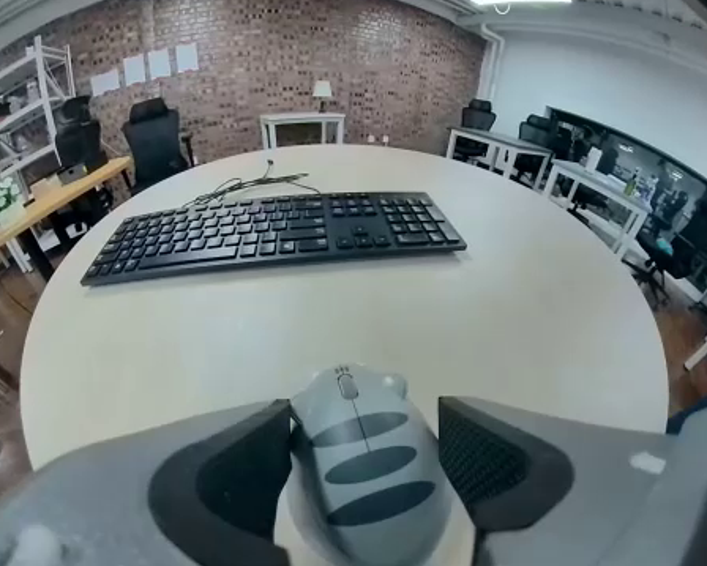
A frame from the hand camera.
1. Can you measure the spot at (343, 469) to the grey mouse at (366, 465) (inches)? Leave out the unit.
0.3
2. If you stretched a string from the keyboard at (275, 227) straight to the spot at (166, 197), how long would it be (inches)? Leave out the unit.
13.6
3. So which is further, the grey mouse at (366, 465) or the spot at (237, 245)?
spot at (237, 245)
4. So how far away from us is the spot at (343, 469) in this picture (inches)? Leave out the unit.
2.4
